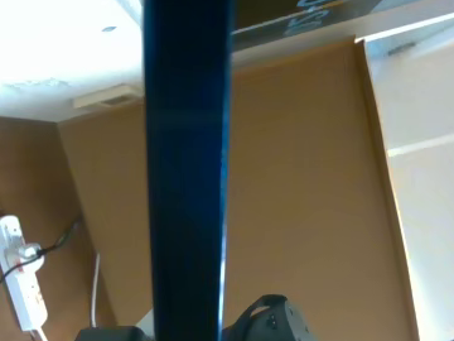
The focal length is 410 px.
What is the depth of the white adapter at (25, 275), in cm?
74.1
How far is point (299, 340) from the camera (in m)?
0.295
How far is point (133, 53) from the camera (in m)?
0.586
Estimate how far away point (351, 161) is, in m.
0.985
